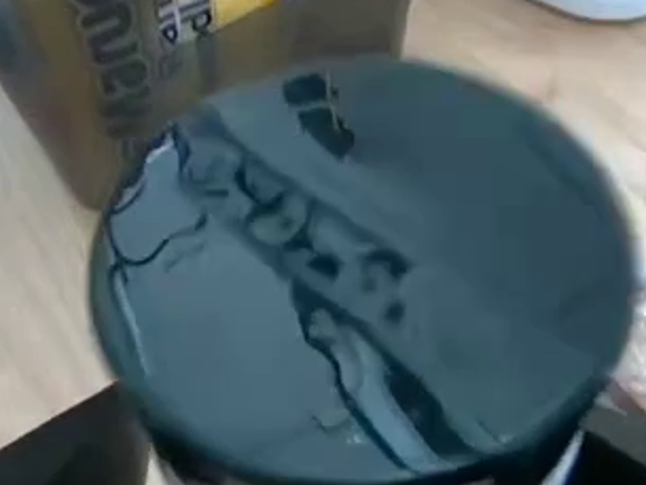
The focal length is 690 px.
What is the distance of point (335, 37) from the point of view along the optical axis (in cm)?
20.2

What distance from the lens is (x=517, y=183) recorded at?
0.069 m

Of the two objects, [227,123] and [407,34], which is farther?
[407,34]

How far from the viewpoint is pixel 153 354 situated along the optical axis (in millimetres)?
60

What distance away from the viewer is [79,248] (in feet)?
0.652

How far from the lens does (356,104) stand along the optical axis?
76 mm

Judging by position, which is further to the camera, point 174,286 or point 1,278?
point 1,278

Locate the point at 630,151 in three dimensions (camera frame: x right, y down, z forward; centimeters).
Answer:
(8.8, -2.6, 20.9)

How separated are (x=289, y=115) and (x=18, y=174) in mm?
174

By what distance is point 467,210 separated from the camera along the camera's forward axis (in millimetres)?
68

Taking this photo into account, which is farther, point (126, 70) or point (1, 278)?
point (1, 278)

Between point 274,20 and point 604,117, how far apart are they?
0.106 metres

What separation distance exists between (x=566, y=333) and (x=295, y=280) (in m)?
0.024

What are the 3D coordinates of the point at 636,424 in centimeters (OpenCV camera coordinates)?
(3.9, 2.3, 8.8)

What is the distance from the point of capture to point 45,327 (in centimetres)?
18.2

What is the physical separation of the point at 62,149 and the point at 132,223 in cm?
12.6

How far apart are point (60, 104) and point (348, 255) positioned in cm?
12.5

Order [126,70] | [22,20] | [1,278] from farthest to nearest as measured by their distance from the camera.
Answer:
[1,278], [126,70], [22,20]

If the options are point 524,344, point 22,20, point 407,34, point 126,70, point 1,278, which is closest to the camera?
point 524,344

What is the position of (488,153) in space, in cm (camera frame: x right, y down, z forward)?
(1.6, -0.9, 7.1)

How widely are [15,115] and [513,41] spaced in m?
0.176

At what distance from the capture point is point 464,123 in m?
0.073

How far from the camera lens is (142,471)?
0.098 meters
